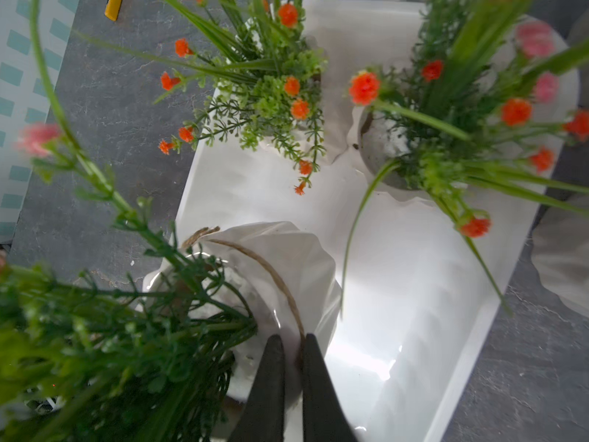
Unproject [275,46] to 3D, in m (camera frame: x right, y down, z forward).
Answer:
(-0.010, -0.083, 0.124)

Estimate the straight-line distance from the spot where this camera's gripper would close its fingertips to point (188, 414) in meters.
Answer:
0.040

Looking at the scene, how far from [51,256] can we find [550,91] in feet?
2.087

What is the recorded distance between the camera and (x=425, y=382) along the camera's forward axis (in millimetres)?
185

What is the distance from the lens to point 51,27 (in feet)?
1.609

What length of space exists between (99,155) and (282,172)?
1.111 feet

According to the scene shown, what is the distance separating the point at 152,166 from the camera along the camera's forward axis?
358mm

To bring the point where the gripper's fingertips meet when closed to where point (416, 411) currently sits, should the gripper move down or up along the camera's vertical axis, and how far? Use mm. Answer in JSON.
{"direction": "down", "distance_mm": 80}

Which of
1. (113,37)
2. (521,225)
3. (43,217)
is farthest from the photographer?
(43,217)

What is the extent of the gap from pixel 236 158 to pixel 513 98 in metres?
0.228

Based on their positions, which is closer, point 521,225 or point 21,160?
point 521,225

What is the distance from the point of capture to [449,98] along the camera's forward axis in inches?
4.25

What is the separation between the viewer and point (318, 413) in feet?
0.202

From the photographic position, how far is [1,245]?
54.4cm

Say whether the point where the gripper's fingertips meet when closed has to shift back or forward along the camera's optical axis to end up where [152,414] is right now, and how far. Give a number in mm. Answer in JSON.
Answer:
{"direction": "back", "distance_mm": 22}

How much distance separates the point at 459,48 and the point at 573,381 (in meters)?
0.242

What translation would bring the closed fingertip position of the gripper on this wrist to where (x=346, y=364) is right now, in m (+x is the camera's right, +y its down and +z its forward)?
(0.049, 0.080, 0.145)

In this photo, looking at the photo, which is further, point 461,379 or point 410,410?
point 410,410

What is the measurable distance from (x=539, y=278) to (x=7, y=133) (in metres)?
0.857

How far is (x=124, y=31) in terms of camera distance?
15.93 inches

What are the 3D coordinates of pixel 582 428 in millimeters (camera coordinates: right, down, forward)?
(209, 140, 182)

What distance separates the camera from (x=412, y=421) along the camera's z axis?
18.2cm

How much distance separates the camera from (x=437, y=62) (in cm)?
10.5

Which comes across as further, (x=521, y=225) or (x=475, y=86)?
(x=521, y=225)

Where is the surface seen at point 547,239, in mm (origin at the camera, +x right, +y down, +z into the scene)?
(197, 13, 193)

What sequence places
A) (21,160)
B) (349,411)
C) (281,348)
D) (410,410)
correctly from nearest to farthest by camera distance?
1. (281,348)
2. (410,410)
3. (349,411)
4. (21,160)

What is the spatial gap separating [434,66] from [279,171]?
0.616 ft
